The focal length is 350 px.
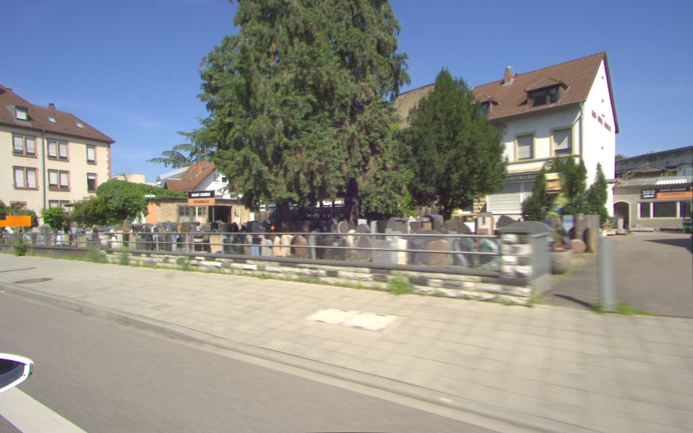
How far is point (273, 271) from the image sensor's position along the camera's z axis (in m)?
8.17

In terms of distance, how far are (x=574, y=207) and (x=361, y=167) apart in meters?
9.28

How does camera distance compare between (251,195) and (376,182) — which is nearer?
(251,195)

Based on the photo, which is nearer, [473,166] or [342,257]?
[342,257]

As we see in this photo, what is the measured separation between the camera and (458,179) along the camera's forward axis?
16797 millimetres

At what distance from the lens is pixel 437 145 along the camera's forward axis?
1750 centimetres

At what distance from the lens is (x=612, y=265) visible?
9.15 meters

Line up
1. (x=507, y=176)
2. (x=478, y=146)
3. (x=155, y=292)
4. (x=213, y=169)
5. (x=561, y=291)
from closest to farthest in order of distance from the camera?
(x=561, y=291) → (x=155, y=292) → (x=213, y=169) → (x=478, y=146) → (x=507, y=176)

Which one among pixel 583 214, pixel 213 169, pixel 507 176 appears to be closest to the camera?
pixel 213 169

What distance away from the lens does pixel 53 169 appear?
4026cm

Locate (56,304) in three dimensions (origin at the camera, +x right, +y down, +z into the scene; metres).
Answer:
(-5.67, 1.53, 6.91)

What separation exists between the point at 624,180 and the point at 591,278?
35.2 m

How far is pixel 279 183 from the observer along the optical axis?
12517 millimetres

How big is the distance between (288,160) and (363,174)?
5.54 meters

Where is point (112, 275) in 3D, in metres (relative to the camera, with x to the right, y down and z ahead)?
(-6.29, 1.34, 9.51)

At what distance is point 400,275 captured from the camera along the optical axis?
645 cm

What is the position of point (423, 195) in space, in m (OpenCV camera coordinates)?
(3.81, -1.34, 17.54)

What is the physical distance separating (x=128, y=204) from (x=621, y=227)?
41.8 meters

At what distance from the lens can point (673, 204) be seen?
2657cm

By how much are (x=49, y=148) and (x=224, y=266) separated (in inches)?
1754

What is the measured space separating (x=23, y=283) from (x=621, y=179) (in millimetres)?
43732

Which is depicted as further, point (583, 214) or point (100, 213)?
point (100, 213)

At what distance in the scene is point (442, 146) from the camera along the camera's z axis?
16607mm
